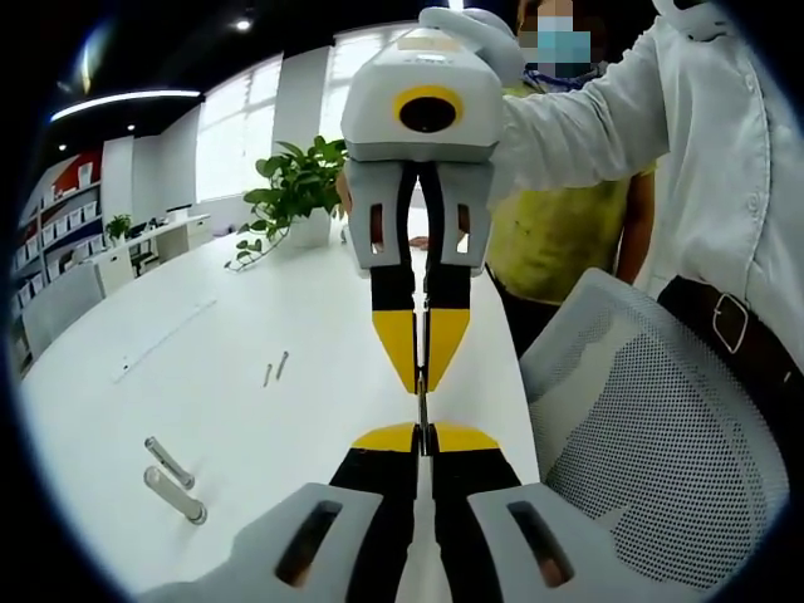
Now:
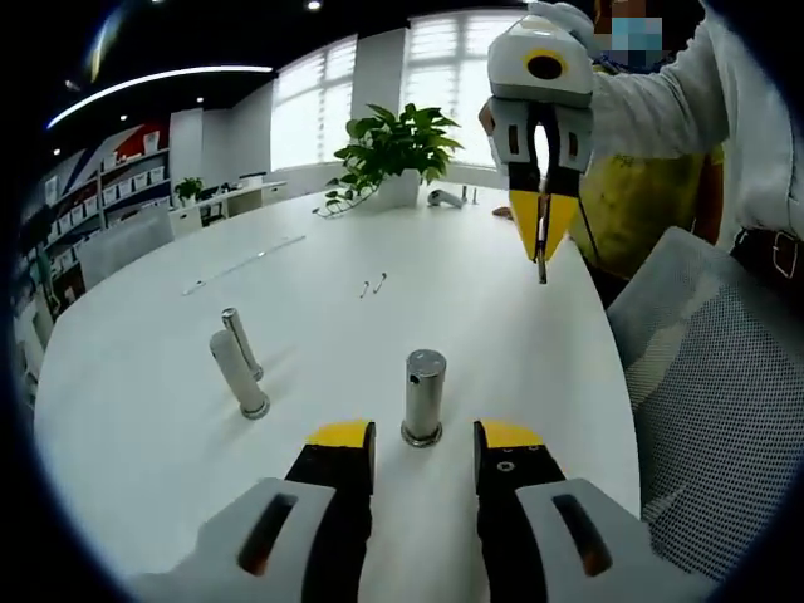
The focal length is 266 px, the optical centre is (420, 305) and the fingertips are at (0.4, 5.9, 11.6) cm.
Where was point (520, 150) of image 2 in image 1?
[386, 244]
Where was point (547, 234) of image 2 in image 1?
[428, 357]
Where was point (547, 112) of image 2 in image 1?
[428, 175]
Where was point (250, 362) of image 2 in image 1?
[180, 473]
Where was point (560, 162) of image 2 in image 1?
[444, 257]
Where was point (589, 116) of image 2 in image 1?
[488, 174]
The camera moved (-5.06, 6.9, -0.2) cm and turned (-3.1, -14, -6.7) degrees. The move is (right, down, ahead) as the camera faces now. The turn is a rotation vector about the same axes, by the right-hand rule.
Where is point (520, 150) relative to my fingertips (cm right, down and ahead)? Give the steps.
In image 1: (386, 244)
Lens distortion: too large to triangulate
Depth ≈ 15.8 cm
Right of the camera ≈ 7.2 cm
Down from the camera ≈ -11.2 cm
From the fingertips = (right, down, depth) - fingertips = (7.2, -11.2, 15.8) - (0.4, 5.9, 11.6) = (6.8, -17.1, 4.2) cm
Between the fingers? no
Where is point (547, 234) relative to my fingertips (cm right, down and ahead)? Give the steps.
In image 1: (428, 357)
Lens distortion: too large to triangulate
Depth ≈ 16.0 cm
Right of the camera ≈ 8.5 cm
Down from the camera ≈ -4.8 cm
From the fingertips = (right, down, depth) - fingertips = (8.5, -4.8, 16.0) - (0.4, 5.9, 11.6) = (8.1, -10.7, 4.4) cm
Between the fingers? no
